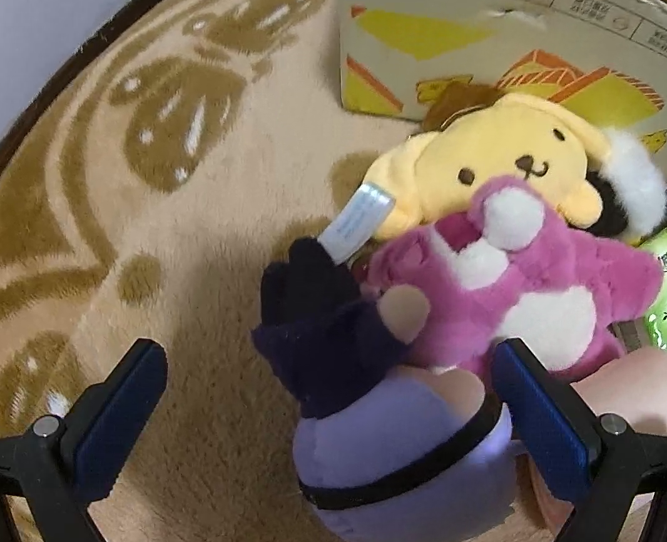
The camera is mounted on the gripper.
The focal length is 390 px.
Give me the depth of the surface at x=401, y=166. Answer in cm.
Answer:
I'd estimate 14.8 cm.
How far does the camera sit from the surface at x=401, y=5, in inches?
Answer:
The depth is 4.8 in.
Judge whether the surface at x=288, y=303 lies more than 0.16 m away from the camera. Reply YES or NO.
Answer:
NO
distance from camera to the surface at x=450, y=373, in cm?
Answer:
Close to 9.3 cm.
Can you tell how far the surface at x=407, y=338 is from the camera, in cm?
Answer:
Looks like 8.9 cm.
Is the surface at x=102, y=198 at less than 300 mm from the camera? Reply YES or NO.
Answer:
YES
